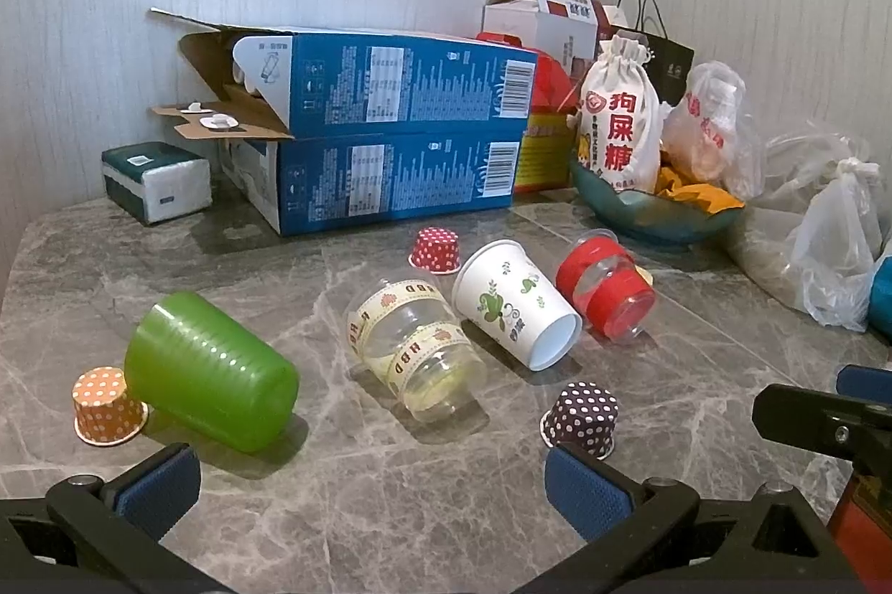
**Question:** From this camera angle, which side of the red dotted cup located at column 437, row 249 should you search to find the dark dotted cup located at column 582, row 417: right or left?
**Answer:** Right.

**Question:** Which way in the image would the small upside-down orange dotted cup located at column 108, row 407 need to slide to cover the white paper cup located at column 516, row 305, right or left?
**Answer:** Right.

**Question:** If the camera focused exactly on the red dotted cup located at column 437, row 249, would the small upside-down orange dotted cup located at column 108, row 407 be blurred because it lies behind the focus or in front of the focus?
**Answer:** In front of the focus.

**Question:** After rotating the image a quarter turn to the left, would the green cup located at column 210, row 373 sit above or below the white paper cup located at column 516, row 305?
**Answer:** Below.

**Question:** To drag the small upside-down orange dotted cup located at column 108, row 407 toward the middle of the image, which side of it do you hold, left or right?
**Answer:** Right.

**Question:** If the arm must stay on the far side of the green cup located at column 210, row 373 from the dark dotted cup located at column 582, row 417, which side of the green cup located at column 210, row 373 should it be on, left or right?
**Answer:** Left.

